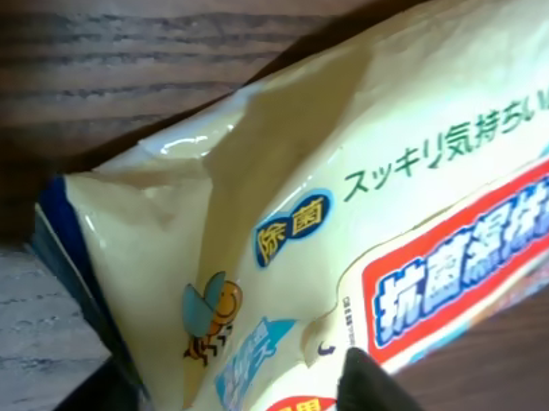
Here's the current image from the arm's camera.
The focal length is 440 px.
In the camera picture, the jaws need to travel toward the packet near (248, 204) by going up.
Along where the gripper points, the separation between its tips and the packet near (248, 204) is 22 millimetres.
